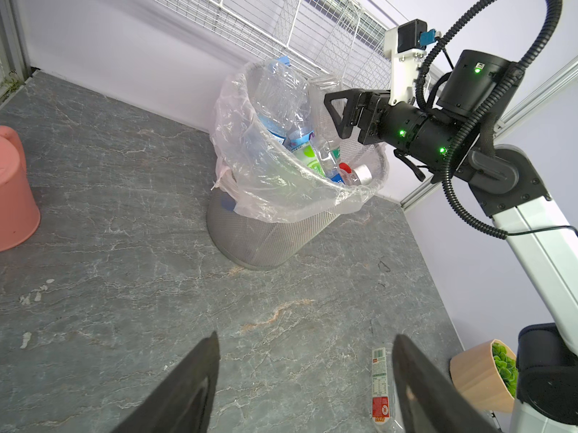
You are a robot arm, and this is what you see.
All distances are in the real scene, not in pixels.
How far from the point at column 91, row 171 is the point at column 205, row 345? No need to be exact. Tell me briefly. About 51 cm apart.
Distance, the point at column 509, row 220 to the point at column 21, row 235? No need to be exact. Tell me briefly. Around 62 cm, point to point.
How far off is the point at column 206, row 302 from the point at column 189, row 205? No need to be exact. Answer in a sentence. They're about 19 cm apart.
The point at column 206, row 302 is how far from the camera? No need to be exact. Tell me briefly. Roughly 43 cm.
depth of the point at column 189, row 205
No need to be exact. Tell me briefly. Approximately 52 cm.
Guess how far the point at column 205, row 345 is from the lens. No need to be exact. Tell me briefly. Roughly 9 cm.
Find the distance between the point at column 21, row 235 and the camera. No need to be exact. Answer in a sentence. I'd estimate 35 cm.
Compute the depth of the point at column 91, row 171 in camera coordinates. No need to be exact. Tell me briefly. Maybe 46 cm.
